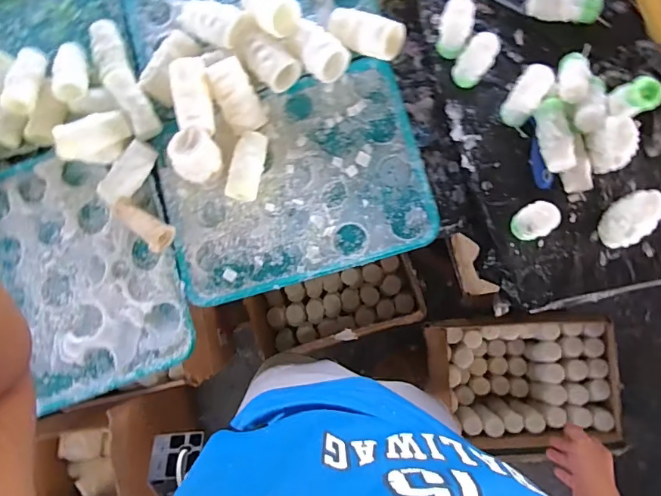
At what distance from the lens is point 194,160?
0.751m

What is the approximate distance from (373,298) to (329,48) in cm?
76.5

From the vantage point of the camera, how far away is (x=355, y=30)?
0.752 m

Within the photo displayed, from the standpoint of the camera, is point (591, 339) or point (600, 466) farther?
point (591, 339)

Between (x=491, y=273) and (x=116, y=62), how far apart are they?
0.735 metres

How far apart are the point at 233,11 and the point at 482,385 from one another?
108.4cm

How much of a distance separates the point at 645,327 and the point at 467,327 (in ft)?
1.900

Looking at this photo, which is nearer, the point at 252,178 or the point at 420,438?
the point at 420,438

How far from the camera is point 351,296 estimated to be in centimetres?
135.3

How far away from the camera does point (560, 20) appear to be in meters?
0.750

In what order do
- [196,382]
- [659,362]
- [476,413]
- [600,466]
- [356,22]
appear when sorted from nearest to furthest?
[600,466], [356,22], [196,382], [476,413], [659,362]

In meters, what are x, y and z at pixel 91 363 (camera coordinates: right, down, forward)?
(-0.398, 0.192, 0.781)

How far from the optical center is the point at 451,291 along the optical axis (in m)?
1.421

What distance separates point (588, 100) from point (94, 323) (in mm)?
845

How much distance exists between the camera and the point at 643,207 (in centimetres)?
61.3

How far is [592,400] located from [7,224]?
4.354 ft

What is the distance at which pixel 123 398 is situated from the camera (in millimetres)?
1064

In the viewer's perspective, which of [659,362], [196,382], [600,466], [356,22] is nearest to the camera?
[600,466]

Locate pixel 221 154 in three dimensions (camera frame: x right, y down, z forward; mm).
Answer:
(-181, -155, 777)

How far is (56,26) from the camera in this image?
87.6cm

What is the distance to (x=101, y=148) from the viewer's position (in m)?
0.790

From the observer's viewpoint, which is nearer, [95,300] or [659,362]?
[95,300]

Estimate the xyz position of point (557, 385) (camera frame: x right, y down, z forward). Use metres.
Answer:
(0.563, 0.343, 1.163)
